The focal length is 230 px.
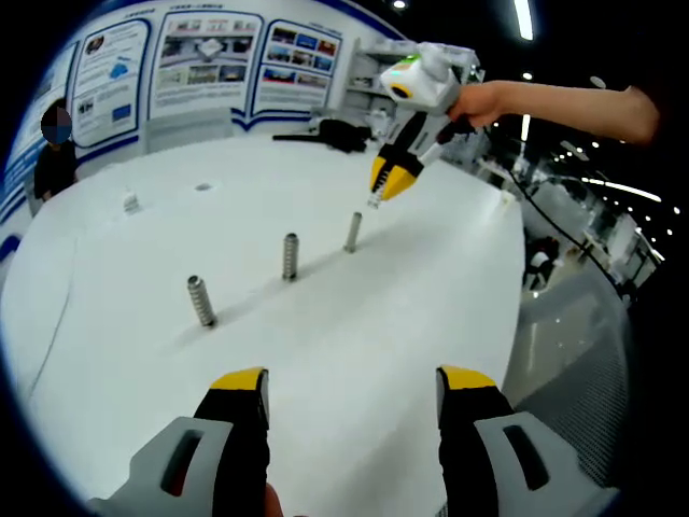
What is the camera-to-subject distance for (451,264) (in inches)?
13.98

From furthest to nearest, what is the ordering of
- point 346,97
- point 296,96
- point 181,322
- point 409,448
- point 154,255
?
point 346,97 → point 296,96 → point 154,255 → point 181,322 → point 409,448

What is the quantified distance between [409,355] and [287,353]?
0.380 feet

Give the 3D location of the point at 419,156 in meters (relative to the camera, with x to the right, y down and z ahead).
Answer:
(0.080, -0.121, 0.229)

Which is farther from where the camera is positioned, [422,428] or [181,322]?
[181,322]

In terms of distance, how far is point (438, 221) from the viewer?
48.7cm

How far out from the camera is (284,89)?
5.760 feet

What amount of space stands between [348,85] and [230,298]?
2981mm

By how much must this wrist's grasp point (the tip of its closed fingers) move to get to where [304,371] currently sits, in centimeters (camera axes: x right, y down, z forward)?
(-4.1, 3.1, 5.9)

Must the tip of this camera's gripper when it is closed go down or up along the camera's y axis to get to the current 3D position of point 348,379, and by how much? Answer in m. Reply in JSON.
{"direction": "down", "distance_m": 0.040}

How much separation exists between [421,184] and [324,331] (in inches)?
25.98

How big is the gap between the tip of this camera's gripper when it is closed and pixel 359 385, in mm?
74

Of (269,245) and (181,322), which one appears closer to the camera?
(181,322)

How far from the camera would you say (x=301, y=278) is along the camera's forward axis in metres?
0.259

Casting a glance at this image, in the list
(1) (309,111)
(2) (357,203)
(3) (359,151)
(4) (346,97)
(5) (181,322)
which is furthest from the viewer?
(4) (346,97)

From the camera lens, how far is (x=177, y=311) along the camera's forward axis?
0.180 m

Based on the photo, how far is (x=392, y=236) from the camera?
38.0 centimetres

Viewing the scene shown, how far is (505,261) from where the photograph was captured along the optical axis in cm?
42.3

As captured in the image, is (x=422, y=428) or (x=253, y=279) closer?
(x=422, y=428)

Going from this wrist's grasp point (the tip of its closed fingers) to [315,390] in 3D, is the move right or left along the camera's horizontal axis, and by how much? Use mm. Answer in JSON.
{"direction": "left", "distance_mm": 30}

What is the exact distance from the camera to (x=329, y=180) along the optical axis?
21.24 inches

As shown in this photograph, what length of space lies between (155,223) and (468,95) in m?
0.491

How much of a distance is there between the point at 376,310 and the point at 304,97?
2.579 m

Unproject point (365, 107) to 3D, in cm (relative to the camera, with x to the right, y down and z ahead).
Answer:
(23.5, -216.3, 261.6)

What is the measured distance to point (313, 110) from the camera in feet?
6.761

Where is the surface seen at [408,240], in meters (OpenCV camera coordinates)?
(0.103, -0.040, 0.383)

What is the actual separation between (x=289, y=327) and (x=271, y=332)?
17 mm
